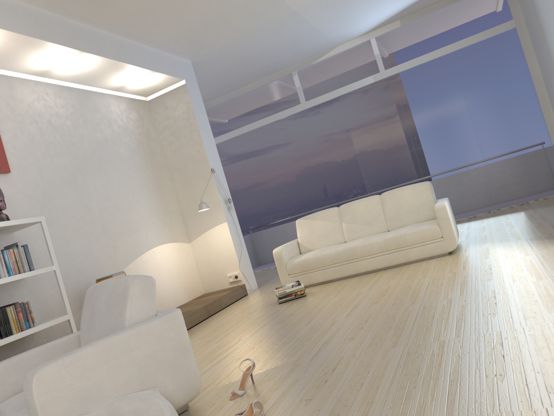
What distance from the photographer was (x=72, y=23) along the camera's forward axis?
16.8 feet

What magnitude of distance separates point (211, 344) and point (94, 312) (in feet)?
5.29

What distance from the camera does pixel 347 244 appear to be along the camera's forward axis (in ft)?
19.2

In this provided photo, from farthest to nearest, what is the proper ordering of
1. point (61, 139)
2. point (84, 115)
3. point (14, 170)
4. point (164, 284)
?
point (164, 284) > point (84, 115) > point (61, 139) > point (14, 170)

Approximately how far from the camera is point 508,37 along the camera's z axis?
7620mm

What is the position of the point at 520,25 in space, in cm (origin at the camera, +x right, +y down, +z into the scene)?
(382, -286, 751)

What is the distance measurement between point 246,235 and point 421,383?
8.60 metres

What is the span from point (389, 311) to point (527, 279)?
99cm

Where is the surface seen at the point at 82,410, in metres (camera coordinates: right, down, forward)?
(-0.92, 0.96, 2.28)

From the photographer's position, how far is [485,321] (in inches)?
110

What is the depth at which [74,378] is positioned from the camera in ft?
7.50

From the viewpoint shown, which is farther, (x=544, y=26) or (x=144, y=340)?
(x=544, y=26)

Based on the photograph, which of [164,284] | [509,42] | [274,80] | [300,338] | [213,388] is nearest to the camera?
[213,388]

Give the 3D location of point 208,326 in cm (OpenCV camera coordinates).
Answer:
(-76, 131, 532)

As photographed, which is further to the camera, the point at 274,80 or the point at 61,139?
the point at 274,80

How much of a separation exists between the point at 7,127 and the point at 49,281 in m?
1.63

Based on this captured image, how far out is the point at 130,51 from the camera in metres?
5.93

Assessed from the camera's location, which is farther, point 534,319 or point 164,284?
point 164,284

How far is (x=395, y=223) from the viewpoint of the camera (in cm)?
597

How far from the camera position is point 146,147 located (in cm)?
687

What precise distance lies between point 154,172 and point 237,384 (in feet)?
15.1

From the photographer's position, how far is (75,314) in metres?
4.99

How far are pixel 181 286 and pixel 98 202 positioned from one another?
1.72 m
